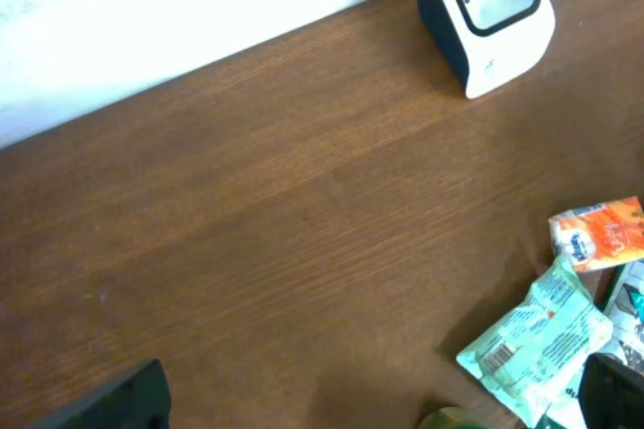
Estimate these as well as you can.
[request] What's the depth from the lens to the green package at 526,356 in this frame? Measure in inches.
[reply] 13.4
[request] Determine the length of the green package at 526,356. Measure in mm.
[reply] 112
